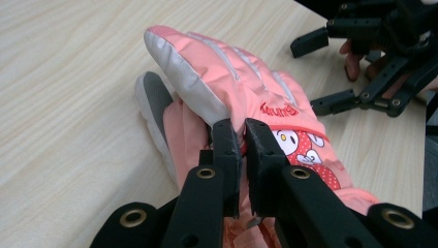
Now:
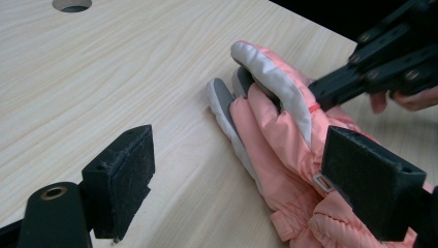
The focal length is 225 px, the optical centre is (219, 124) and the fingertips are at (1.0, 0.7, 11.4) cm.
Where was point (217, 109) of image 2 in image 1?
[147, 114]
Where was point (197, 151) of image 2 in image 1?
[119, 171]
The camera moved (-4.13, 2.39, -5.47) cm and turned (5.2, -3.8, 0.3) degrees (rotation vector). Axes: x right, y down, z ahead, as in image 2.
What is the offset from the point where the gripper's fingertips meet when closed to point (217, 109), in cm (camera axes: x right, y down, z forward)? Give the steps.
Match in image 1: (147, 114)
Lens distortion: small
Corrected for the turn = (147, 114) rotated by (-5.2, 3.8, -0.3) degrees = (163, 135)
Shift in x = 163 - 217 = -54 px
Pixels from centre = 163 - 219 = -56 px
Depth = (focal length * move right - pixels from centre * move ahead) / shift = (225 * (-4.13) - (-56) * (-5.47)) / (-54) = (-929.25 - 306.32) / (-54) = -1235.57 / (-54) = 22.9 cm
Right of the camera = (x - centre x) * depth / focal length = (217 - 219) * 22.9 / 225 = -0.2 cm
Down from the camera = (y - centre y) * depth / focal length = (109 - 124) * 22.9 / 225 = -1.5 cm
From the fingertips = (right, down, depth) - fingertips = (-0.2, -1.5, 22.9) - (1.0, 0.7, 11.4) = (-1.2, -2.2, 11.5) cm
Between the fingers? no
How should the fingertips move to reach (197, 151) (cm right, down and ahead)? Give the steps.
Match in image 1: (119, 171)
Lens distortion: small
Corrected for the turn = (119, 171) rotated by (-5.2, 3.8, -0.3) degrees = (135, 192)
Shift in x = 135 - 197 = -62 px
Pixels from centre = 135 - 219 = -84 px
Depth = (focal length * move right - pixels from centre * move ahead) / shift = (225 * (-4.13) - (-84) * (-5.47)) / (-62) = (-929.25 - 459.48) / (-62) = -1388.73 / (-62) = 22.4 cm
Right of the camera = (x - centre x) * depth / focal length = (197 - 219) * 22.4 / 225 = -2.2 cm
Down from the camera = (y - centre y) * depth / focal length = (151 - 124) * 22.4 / 225 = 2.7 cm
From the fingertips = (right, down, depth) - fingertips = (-2.2, 2.7, 22.4) - (1.0, 0.7, 11.4) = (-3.2, 2.0, 11.0) cm
Between the fingers? no
